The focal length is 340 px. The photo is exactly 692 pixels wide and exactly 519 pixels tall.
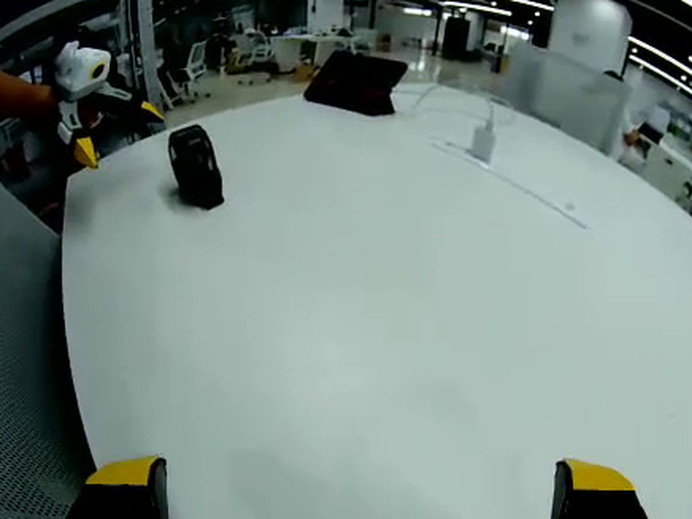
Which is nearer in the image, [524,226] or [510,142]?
[524,226]

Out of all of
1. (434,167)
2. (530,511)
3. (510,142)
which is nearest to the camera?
(530,511)

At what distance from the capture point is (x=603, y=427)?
17.1cm

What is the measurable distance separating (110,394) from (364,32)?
5.32 metres

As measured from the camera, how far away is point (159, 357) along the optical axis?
218 millimetres

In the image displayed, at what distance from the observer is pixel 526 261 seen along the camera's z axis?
11.96 inches

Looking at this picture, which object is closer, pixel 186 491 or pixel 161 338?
pixel 186 491

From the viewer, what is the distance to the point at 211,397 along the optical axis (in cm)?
19.7

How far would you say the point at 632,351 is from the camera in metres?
0.22

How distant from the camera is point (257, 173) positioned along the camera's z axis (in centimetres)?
42.0

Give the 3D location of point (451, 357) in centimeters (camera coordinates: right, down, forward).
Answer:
(7.5, 6.9, 22.3)

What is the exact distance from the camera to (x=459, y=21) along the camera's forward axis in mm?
4266

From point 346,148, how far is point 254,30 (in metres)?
5.09

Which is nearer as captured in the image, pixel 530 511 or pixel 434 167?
pixel 530 511

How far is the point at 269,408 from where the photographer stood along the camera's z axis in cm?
19.4

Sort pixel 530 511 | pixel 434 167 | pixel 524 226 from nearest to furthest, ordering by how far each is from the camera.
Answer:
pixel 530 511 → pixel 524 226 → pixel 434 167

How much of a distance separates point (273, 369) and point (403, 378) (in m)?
0.09

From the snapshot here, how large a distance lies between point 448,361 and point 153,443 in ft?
0.69

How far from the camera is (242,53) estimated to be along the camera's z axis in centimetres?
401.1

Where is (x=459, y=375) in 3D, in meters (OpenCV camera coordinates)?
(0.078, 0.079, 0.212)

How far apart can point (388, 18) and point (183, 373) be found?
5.98 m

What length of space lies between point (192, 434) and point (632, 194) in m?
0.77

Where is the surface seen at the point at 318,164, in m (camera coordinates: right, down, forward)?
(-0.037, -0.128, 0.437)
